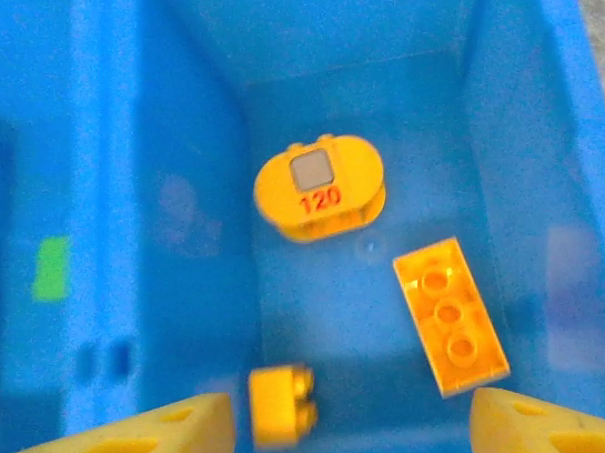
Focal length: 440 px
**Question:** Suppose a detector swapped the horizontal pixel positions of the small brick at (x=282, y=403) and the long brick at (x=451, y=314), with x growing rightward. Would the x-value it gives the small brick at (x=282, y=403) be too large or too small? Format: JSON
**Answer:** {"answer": "too large"}

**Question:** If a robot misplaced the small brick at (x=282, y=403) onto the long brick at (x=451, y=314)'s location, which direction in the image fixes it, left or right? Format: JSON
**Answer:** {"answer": "left"}

